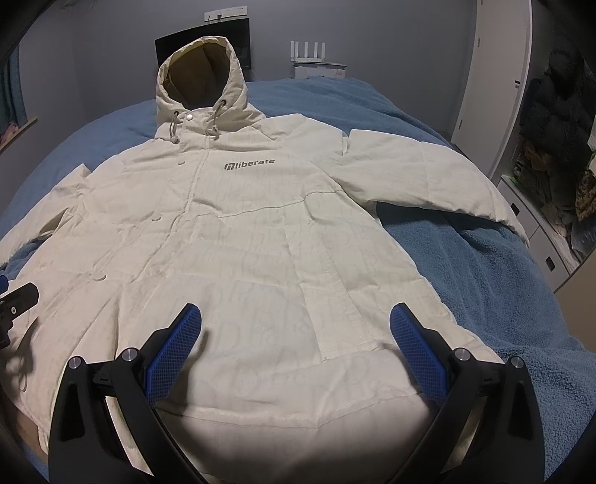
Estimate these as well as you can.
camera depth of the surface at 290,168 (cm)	32.3
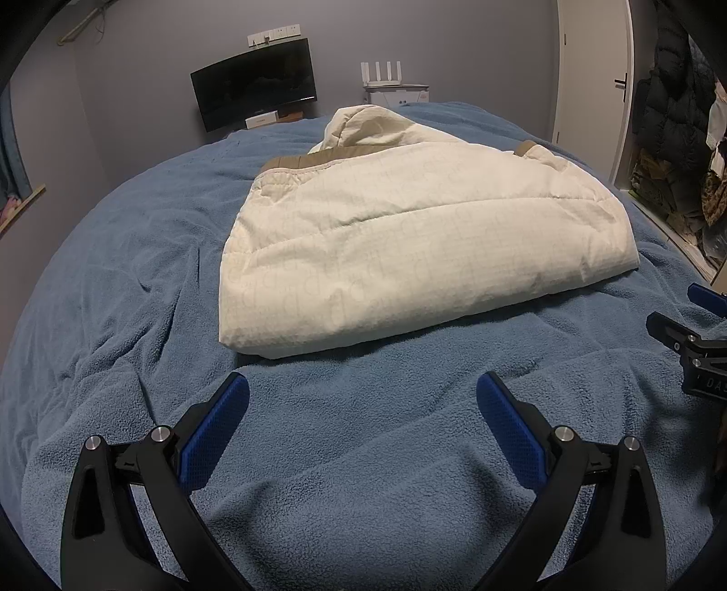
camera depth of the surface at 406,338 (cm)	24.3
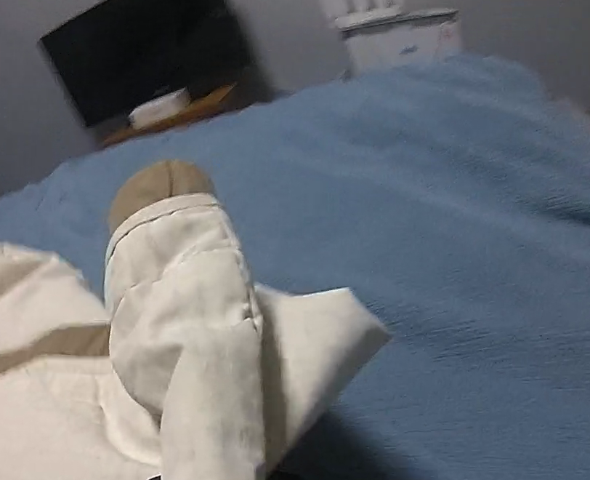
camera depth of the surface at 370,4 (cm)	142.4
